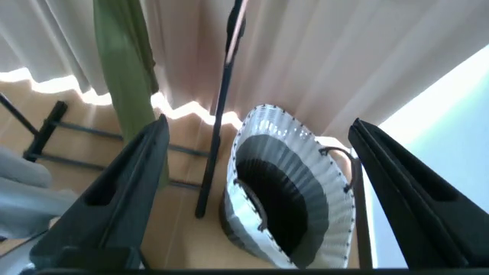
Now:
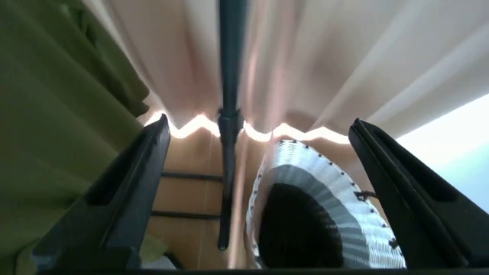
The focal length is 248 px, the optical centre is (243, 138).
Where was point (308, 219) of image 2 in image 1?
[280, 197]
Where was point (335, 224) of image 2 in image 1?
[303, 198]
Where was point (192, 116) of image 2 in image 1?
[186, 100]
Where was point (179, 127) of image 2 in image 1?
[173, 108]
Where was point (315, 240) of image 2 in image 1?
[284, 215]
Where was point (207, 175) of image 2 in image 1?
[193, 152]
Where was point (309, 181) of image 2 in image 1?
[282, 155]
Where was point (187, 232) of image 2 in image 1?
[168, 199]
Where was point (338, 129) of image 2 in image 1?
[311, 130]
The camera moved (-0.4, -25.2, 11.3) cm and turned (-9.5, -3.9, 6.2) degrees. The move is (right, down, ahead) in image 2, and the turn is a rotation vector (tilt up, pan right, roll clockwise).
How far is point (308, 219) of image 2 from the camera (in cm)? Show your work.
Match in image 1: (280, 197)
Lens distortion: small
Without the rotation = (280, 197) rotated by (9.5, 3.9, -6.2) degrees = (300, 150)
Shift in y = 150 − 219 = -69 px
Pixels from centre = 150 − 138 = 12 px
Depth = (focal length × move down − pixels from centre × move ahead) ÷ shift = (248 × (-25.2) − 12 × 11.3) ÷ (-69) = (-6249.6 − 135.6) ÷ (-69) = -6385.2 ÷ (-69) = 92.5 cm
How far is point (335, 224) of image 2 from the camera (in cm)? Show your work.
Match in image 1: (303, 198)
Lens distortion: small
Without the rotation = (303, 198) rotated by (9.5, 3.9, -6.2) degrees = (323, 149)
Shift in y = 149 − 224 = -75 px
Pixels from centre = 149 − 138 = 11 px
Depth = (focal length × move down − pixels from centre × move ahead) ÷ shift = (248 × (-25.2) − 11 × 11.3) ÷ (-75) = (-6249.6 − 124.3) ÷ (-75) = -6373.9 ÷ (-75) = 85.0 cm
